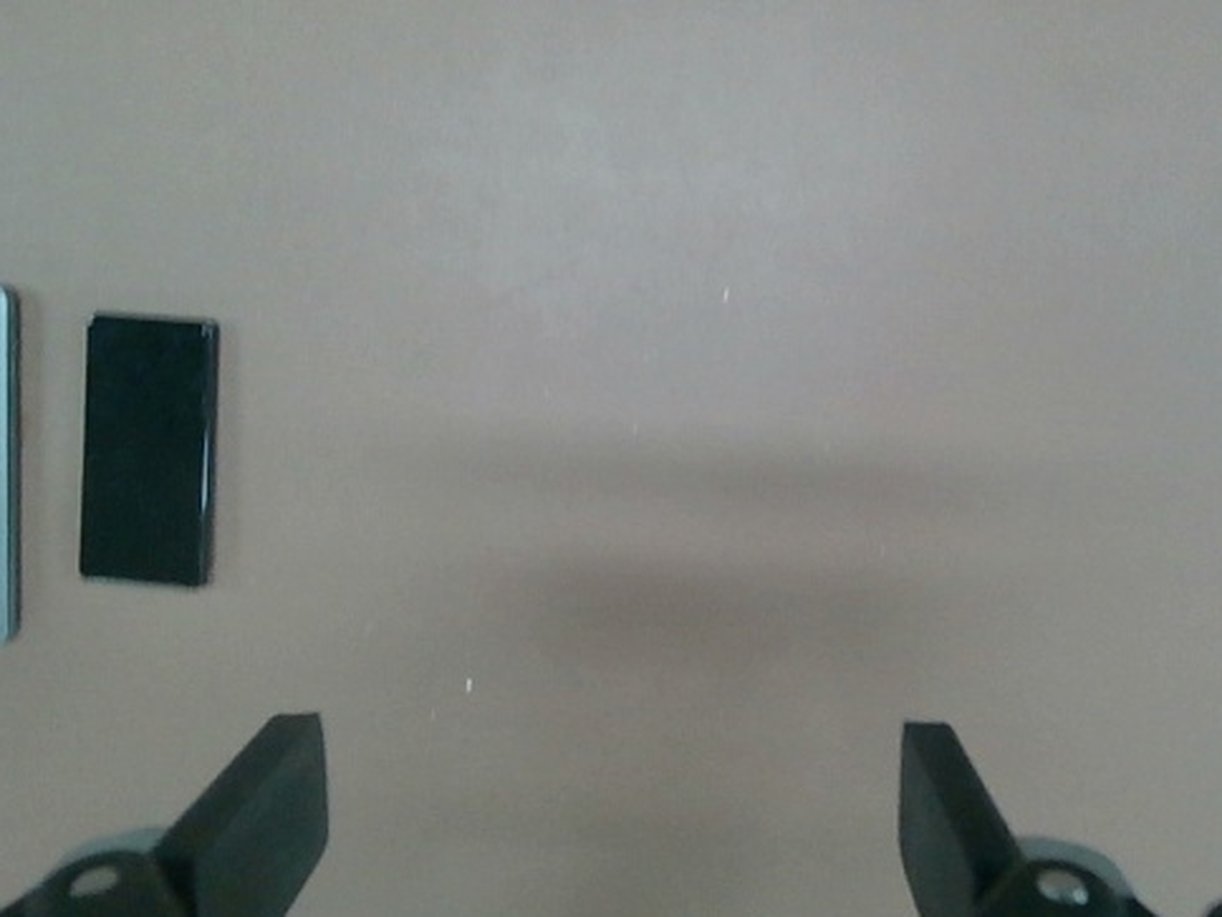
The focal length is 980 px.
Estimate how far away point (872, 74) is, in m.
0.552
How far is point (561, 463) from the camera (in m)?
0.570
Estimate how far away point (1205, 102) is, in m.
0.556
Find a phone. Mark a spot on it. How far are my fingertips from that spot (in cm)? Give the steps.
Where the fingertips would meet: at (623, 743), depth ≈ 16.4 cm
Phone: at (152, 365), depth ≈ 55.6 cm
Forward = object depth - fingertip depth = 55.6 - 16.4 = 39.2 cm
Right of the fingertips ≈ -29.6 cm
Down from the fingertips ≈ -7.3 cm
Straight-line distance = sqrt(forward^2 + right^2 + down^2) = sqrt(39.2^2 + (-29.6)^2 + (-7.3)^2) = 49.7 cm
